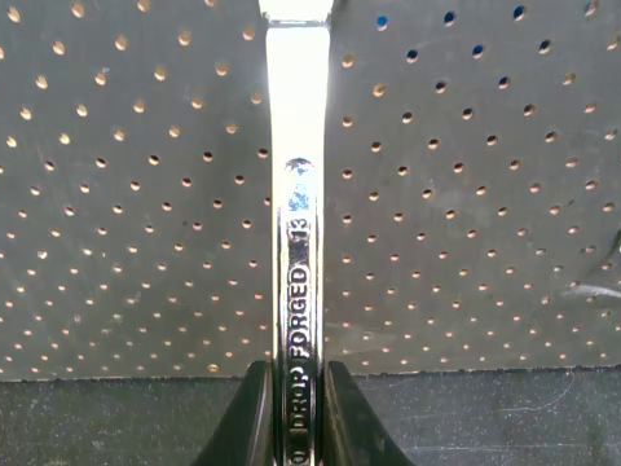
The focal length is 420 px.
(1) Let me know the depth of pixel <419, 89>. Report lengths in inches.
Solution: Looks like 7.0 inches.
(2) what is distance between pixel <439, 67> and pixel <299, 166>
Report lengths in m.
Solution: I'd say 0.118 meters.
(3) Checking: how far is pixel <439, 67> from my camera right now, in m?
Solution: About 0.174 meters.
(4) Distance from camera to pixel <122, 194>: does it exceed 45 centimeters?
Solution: Nope.
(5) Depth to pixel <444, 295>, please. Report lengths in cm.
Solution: Its depth is about 24.8 centimeters.
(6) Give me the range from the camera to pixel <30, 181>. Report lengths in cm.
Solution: Roughly 19.8 centimeters from the viewpoint.
